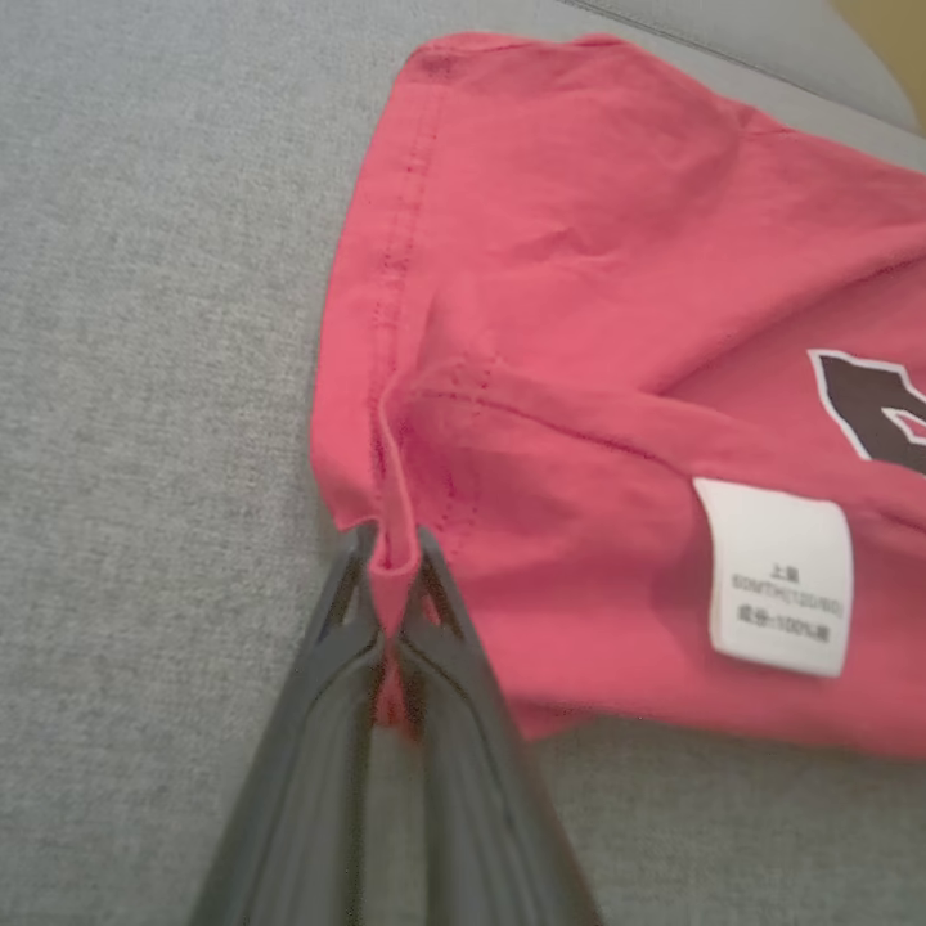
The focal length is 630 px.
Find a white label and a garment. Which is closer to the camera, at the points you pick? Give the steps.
White label: at (783, 576), depth ~ 9.8 cm
Garment: at (659, 300), depth ~ 15.5 cm
Compare the depths: 9.8 < 15.5
Answer: white label
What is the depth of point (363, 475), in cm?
10.6
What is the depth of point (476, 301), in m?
0.132
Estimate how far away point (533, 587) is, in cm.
10.1
